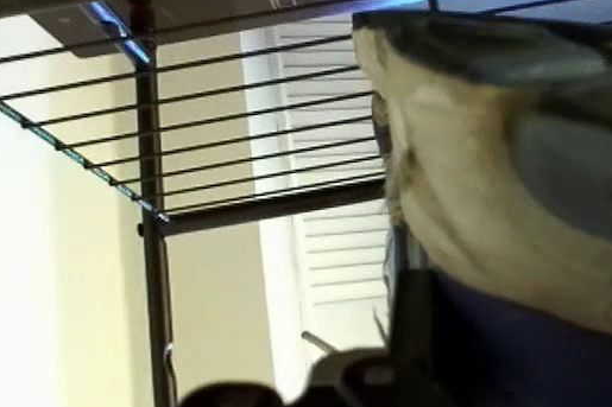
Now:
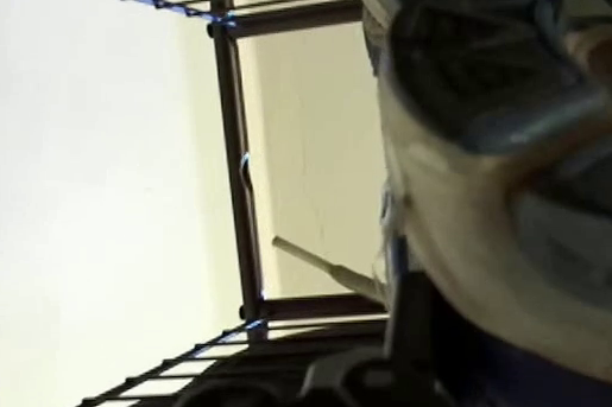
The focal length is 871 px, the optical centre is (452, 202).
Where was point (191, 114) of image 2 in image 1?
[62, 378]
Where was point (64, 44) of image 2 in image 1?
out of view
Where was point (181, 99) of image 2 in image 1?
[53, 361]
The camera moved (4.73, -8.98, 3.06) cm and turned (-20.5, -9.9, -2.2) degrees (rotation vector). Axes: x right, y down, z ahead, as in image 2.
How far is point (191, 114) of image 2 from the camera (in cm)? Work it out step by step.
Same point in image 1: (62, 378)
Lens distortion: small
Corrected for the turn = (62, 378) rotated by (20.5, 9.9, 2.2) degrees = (234, 50)
Parallax in y = 50 - 114 = -64 px
Pixels from centre = 50 - 202 = -152 px
Depth = (focal length × move down - pixels from centre × move ahead) / parallax = (871 × (-8.98) - (-152) × 3.06) / (-64) = (-7821.58 - (-465.12)) / (-64) = -7356.46 / (-64) = 114.9 cm
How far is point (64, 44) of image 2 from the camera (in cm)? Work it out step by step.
Same point in image 1: out of view, so can't triangulate
Depth ≈ 88.9 cm
